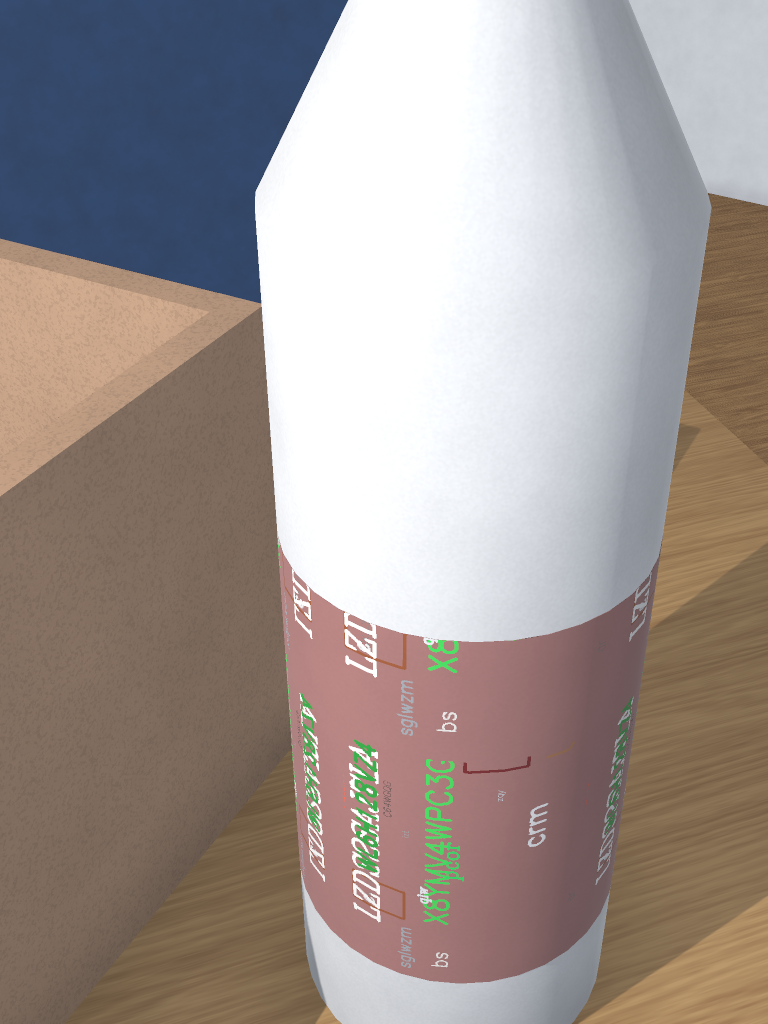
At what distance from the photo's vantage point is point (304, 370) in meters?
0.240

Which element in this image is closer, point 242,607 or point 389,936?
point 389,936

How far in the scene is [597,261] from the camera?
0.216 metres

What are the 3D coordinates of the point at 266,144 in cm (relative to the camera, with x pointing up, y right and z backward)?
(67.4, -21.5, -234.4)

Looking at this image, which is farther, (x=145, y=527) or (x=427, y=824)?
(x=145, y=527)

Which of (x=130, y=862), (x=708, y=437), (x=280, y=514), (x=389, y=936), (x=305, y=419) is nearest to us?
(x=305, y=419)

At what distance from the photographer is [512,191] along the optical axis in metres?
0.211

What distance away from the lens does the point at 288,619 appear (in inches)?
11.53

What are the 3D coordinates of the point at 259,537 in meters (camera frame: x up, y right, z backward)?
(-0.008, -0.037, -0.384)

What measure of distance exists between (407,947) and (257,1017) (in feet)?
0.223

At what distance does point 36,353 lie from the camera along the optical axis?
15.36 inches

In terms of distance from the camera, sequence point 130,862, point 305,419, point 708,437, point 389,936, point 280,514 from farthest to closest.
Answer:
1. point 708,437
2. point 130,862
3. point 389,936
4. point 280,514
5. point 305,419

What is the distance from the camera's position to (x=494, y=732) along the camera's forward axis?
274 mm

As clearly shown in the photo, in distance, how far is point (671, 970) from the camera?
374 mm

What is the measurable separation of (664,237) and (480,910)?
0.556 feet

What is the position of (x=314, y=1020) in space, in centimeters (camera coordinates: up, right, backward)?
(-14.4, -2.0, -36.1)

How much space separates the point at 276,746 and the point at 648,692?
5.44 inches

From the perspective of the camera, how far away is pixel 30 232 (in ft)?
7.492

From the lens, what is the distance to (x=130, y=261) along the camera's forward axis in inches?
93.62

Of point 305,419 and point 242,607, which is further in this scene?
point 242,607

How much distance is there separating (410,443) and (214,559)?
143 millimetres

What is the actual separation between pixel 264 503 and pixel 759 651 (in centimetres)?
21.4

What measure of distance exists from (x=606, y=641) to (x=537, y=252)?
3.70 inches
